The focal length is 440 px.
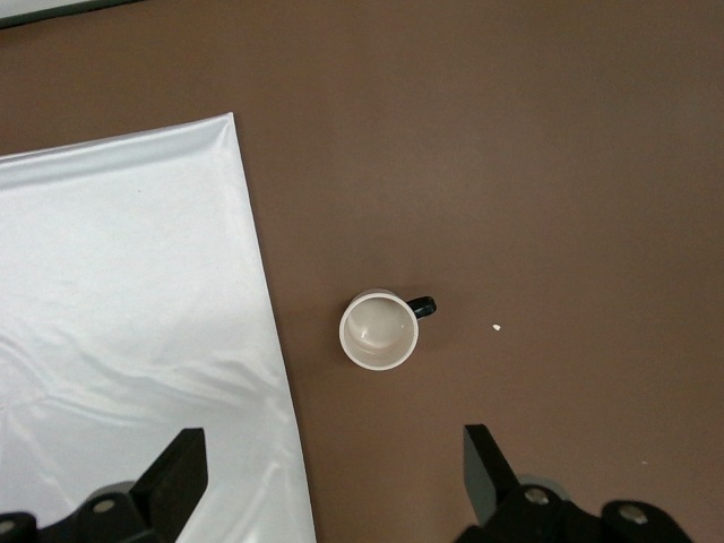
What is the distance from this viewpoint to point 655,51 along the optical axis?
57.7cm

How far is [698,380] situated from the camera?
2.013 ft

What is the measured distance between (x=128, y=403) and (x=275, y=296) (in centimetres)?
26.3

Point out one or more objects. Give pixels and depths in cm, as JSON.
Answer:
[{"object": "white mug", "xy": [379, 330], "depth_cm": 60.7}, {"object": "small white crumb", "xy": [496, 326], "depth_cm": 61.0}, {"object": "cloth", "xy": [123, 293], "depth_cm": 60.9}]

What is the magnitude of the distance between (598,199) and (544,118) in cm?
13.4

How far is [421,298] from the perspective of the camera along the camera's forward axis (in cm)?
57.8

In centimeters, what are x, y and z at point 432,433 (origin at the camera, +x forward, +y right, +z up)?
(62.4, 9.7, -22.9)

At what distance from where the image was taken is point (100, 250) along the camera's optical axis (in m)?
0.604

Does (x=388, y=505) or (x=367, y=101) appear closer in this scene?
(x=367, y=101)

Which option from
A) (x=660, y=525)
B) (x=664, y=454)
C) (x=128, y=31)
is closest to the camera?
(x=660, y=525)

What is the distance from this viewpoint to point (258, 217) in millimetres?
601

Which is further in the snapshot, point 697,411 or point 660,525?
point 697,411

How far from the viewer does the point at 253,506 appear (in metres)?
0.631

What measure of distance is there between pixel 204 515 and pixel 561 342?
57.2 centimetres

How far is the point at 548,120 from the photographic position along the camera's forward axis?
586mm

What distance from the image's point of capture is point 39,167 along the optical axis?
1.948 feet

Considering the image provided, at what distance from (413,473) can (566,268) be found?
362 mm

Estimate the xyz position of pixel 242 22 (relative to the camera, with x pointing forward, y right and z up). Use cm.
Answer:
(58.0, -16.3, 33.6)
